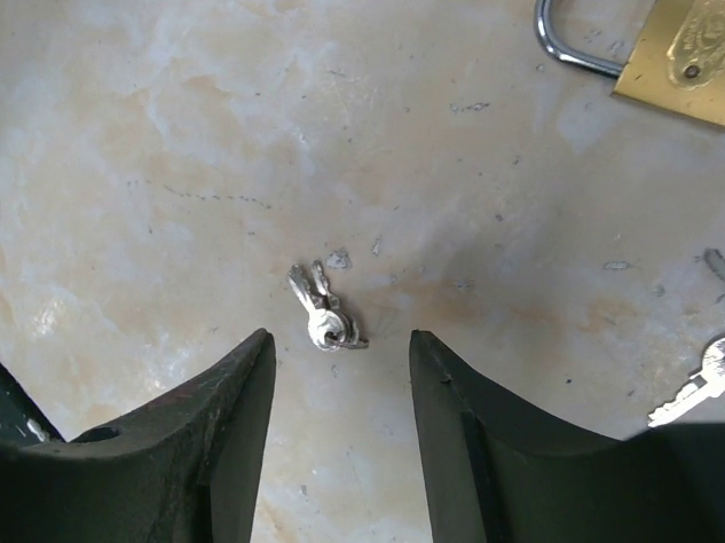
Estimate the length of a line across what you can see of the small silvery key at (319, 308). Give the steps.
Physical size ≈ 3.4 cm
Edges: (294, 265), (344, 349)
Apparent size = √((344 - 294)² + (349 - 265)²) = 98 px
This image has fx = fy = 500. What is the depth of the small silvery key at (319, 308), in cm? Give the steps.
Distance from the camera = focal length × physical size / apparent size = 500 × 3.4 / 98 = 17.3 cm
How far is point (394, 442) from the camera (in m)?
0.171
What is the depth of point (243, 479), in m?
0.105
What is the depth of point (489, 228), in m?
0.150
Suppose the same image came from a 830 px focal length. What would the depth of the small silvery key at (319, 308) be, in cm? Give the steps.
Distance from the camera = focal length × physical size / apparent size = 830 × 3.4 / 98 = 28.8 cm
